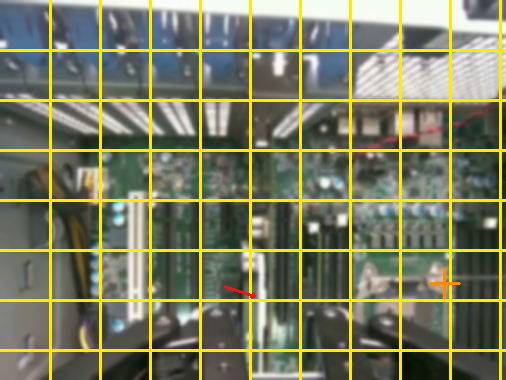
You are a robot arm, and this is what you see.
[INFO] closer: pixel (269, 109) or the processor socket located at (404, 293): pixel (269, 109)
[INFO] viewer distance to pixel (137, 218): 0.211 m
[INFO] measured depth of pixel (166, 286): 0.223 m
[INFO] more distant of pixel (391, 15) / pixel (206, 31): pixel (206, 31)
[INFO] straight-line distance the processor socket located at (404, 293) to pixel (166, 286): 0.181 m
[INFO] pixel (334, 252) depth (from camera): 0.233 m
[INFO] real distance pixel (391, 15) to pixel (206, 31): 0.057 m
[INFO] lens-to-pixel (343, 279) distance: 0.233 m
